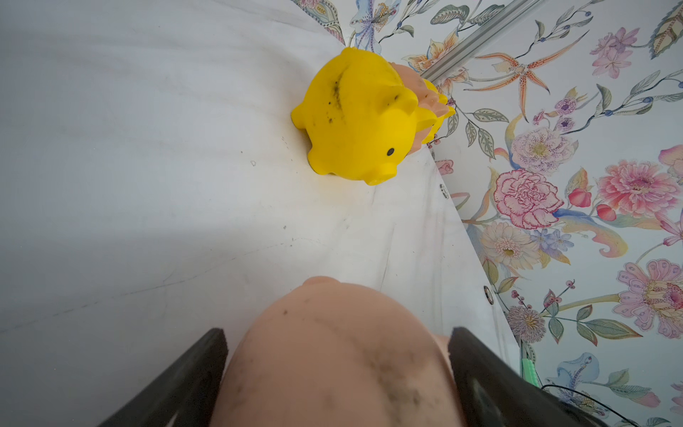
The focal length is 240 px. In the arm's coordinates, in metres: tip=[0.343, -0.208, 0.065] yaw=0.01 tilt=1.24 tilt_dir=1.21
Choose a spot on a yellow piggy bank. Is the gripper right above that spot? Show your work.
Yellow piggy bank: at (359, 114)
Going straight down, the gripper lands at: (255, 356)
Gap right in the picture ≈ 0.018 m
Gap up in the picture ≈ 0.151 m
Picture right, in the arm's axes = (cos(yaw), sin(yaw)) = (cos(0.01), sin(0.01)) = (1.000, 0.010)
Picture up, in the arm's axes = (-sin(yaw), cos(yaw)) = (-0.010, 1.000)
Move = gap right × picture right + gap up × picture up = 0.018 × (1.000, 0.010) + 0.151 × (-0.010, 1.000) = (0.016, 0.151) m
Goal = tip + move = (0.343, -0.208) + (0.016, 0.151) = (0.359, -0.057) m
Distance to move = √(0.016² + 0.151²) = 0.152 m
Lined up (within 0.02 m)? 0.152 ≥ 0.02, so no
